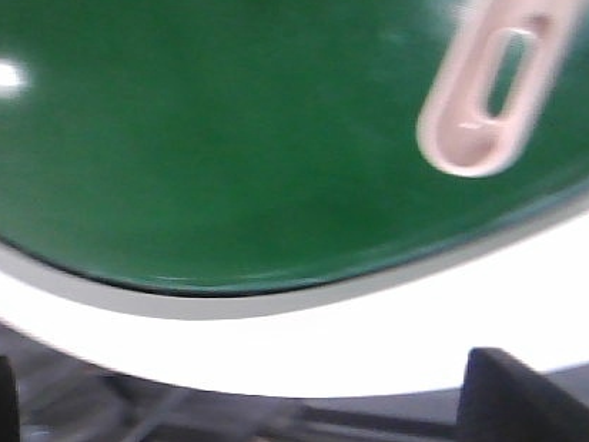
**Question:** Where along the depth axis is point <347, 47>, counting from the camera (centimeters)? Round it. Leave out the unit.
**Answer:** 35

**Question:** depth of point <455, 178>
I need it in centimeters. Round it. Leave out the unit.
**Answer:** 34

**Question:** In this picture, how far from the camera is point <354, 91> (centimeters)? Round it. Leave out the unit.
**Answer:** 36

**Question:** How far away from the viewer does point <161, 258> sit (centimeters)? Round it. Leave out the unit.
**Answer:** 48

